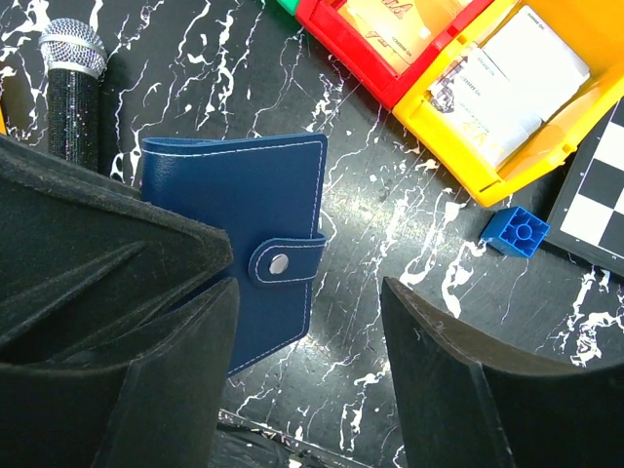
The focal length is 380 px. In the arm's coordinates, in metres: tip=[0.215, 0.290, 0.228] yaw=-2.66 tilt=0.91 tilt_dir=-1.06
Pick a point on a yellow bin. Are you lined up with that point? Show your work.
Yellow bin: at (590, 26)
Where the gripper would land if lowered straight down: (311, 283)
Offset right in the image ~ 0.235 m
Offset up in the image ~ 0.210 m
Image right, in the arm's axes = (cos(yaw), sin(yaw)) = (cos(-2.66), sin(-2.66)) = (-0.886, -0.463)
Image up, in the arm's axes = (-sin(yaw), cos(yaw)) = (0.463, -0.886)
Move = offset right * image right + offset up * image up = 0.235 * (-0.886, -0.463) + 0.210 * (0.463, -0.886) = (-0.111, -0.295) m
Goal = tip + move = (0.215, 0.290) + (-0.111, -0.295) = (0.104, -0.005) m
Distance to move = sqrt((-0.111)**2 + (-0.295)**2) = 0.315 m
Lined up (within 0.02 m)? 0.315 >= 0.02, so no
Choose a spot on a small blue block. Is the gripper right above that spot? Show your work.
Small blue block: at (514, 231)
Where the gripper would land if lowered straight down: (311, 283)
Offset right in the image ~ 0.166 m
Offset up in the image ~ 0.033 m
Image right, in the arm's axes = (cos(yaw), sin(yaw)) = (cos(-2.66), sin(-2.66)) = (-0.886, -0.463)
Image up, in the arm's axes = (-sin(yaw), cos(yaw)) = (0.463, -0.886)
Move = offset right * image right + offset up * image up = 0.166 * (-0.886, -0.463) + 0.033 * (0.463, -0.886) = (-0.132, -0.106) m
Goal = tip + move = (0.215, 0.290) + (-0.132, -0.106) = (0.083, 0.184) m
Distance to move = sqrt((-0.132)**2 + (-0.106)**2) = 0.169 m
Lined up (within 0.02 m)? 0.169 >= 0.02, so no
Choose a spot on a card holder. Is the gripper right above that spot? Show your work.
Card holder: at (254, 189)
Where the gripper would land if lowered straight down: (311, 283)
Offset right in the image ~ -0.019 m
Offset up in the image ~ 0.036 m
Image right, in the arm's axes = (cos(yaw), sin(yaw)) = (cos(-2.66), sin(-2.66)) = (-0.886, -0.463)
Image up, in the arm's axes = (-sin(yaw), cos(yaw)) = (0.463, -0.886)
Move = offset right * image right + offset up * image up = -0.019 * (-0.886, -0.463) + 0.036 * (0.463, -0.886) = (0.034, -0.023) m
Goal = tip + move = (0.215, 0.290) + (0.034, -0.023) = (0.249, 0.267) m
Distance to move = sqrt(0.034**2 + (-0.023)**2) = 0.041 m
Lined up (within 0.02 m)? 0.041 >= 0.02, so no
